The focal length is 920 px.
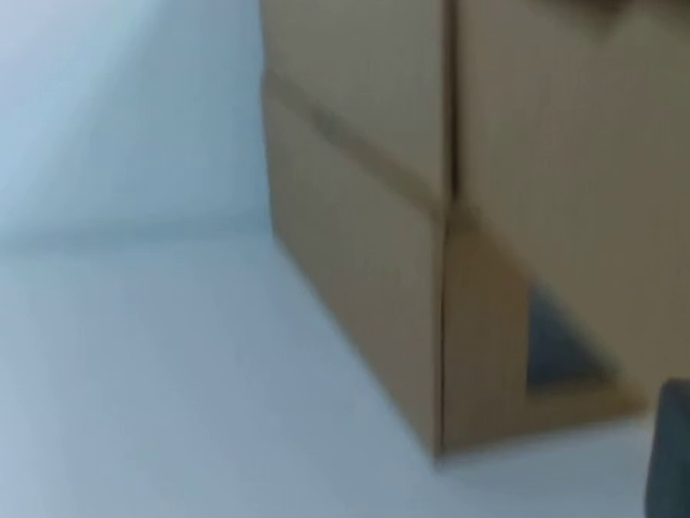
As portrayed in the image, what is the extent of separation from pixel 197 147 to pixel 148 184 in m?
0.047

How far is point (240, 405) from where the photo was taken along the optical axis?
507 mm

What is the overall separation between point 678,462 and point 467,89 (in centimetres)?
28.7

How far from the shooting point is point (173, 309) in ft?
2.018

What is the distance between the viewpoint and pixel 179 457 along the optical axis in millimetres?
465

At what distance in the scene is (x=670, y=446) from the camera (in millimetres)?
108

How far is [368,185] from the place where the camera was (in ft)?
1.605

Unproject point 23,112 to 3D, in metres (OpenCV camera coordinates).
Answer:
(-0.227, -0.104, 0.665)

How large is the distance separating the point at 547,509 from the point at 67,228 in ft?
1.441

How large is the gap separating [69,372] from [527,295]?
0.894 ft

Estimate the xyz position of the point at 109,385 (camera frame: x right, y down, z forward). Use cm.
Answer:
(-13.3, 7.2, 53.0)

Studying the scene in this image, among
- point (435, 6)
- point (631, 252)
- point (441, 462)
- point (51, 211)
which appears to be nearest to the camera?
point (631, 252)

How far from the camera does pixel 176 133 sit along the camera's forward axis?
697 millimetres

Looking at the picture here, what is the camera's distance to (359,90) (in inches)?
18.98

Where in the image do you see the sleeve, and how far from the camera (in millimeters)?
(351, 104), 496 millimeters

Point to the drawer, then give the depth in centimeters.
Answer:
[655,213], 26.6 centimeters

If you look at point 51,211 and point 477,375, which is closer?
point 477,375

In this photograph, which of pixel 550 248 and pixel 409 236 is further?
pixel 409 236

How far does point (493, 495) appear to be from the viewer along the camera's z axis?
1.413 ft
